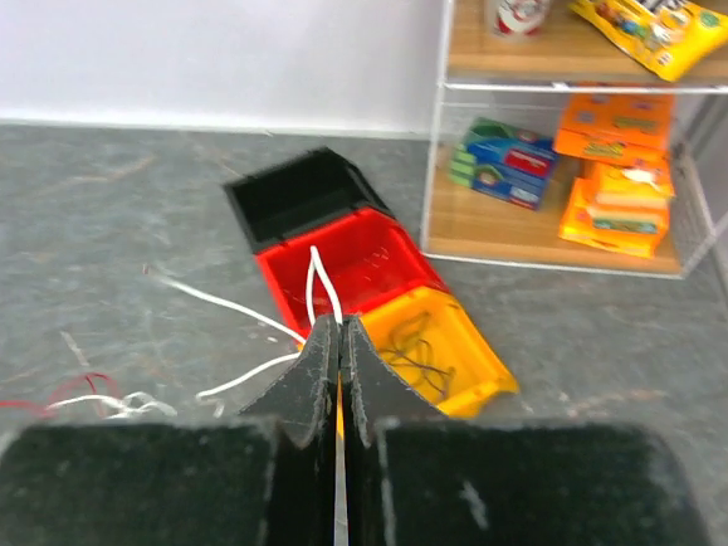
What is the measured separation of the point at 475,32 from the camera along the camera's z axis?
44.0cm

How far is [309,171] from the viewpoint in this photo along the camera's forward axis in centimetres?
62.9

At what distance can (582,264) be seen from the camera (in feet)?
1.930

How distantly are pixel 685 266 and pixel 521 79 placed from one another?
317 mm

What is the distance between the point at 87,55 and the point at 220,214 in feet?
1.107

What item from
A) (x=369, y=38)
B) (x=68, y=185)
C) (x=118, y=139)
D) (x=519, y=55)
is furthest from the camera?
(x=118, y=139)

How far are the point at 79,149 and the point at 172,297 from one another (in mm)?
356

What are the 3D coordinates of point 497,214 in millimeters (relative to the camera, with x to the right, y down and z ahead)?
(169, -74, 631)

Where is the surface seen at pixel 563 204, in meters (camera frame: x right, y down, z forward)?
(0.253, -0.087, 0.631)

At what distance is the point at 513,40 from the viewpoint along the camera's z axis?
0.426 m

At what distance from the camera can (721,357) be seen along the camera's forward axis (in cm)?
52.4

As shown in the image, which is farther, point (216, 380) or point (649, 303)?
point (649, 303)

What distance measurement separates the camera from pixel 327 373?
102 millimetres

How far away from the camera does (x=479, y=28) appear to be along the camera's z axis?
44.1cm

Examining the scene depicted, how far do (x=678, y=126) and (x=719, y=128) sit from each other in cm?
4.8

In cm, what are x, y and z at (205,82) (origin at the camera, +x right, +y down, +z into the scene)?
(-24.1, -29.0, 73.4)

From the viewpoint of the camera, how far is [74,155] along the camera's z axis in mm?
750

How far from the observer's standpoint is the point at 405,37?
64.6 centimetres

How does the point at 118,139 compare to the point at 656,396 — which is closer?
the point at 656,396

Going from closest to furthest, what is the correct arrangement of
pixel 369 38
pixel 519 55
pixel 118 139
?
pixel 519 55, pixel 369 38, pixel 118 139

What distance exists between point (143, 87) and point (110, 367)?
0.457 metres

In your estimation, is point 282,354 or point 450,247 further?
point 450,247

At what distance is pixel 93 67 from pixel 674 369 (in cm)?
87.5
